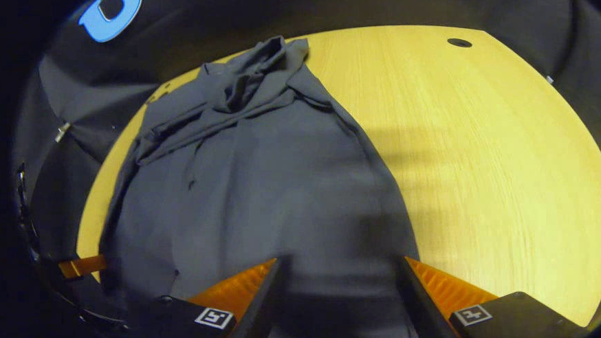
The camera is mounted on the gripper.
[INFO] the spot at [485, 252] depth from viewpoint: 0.120 meters
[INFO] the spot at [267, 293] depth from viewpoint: 0.101 meters
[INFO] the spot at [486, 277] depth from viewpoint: 0.107 meters
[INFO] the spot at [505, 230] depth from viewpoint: 0.122 meters
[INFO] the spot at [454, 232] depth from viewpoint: 0.143 meters
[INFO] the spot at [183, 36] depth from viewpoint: 0.465 meters
